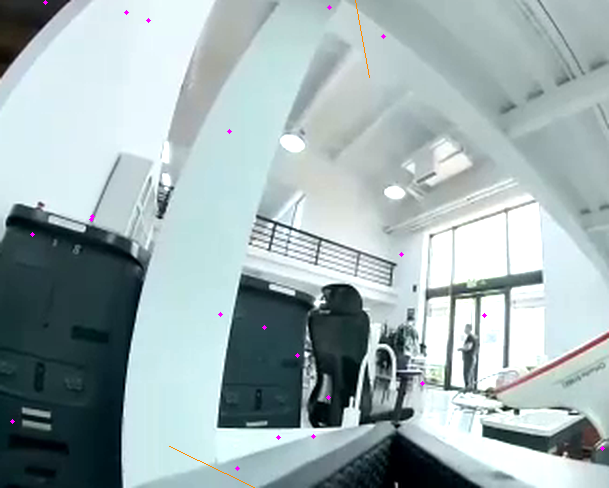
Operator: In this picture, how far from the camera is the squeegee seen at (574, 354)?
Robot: 0.14 m
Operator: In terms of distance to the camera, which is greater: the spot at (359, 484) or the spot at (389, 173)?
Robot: the spot at (389, 173)
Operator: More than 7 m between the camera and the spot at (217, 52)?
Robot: no
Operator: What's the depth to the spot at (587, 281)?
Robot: 3.03 m
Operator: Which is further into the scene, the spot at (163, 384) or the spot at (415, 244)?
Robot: the spot at (415, 244)
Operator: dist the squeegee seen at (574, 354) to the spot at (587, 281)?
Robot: 5.21 m
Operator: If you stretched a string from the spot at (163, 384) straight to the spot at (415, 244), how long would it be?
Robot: 7.36 m
